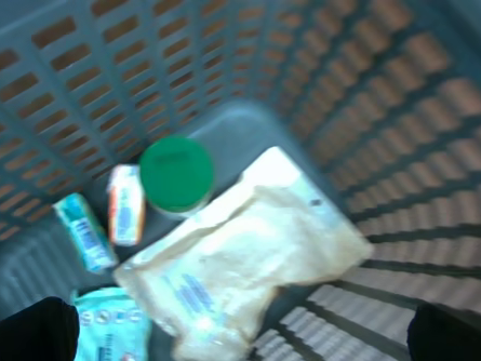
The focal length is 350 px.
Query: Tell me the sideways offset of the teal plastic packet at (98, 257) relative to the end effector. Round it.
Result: It's 13 centimeters left.
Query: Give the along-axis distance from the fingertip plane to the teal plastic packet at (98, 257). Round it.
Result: Approximately 19 centimeters.
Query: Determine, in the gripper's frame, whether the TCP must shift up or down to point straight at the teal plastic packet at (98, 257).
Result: Shift down.
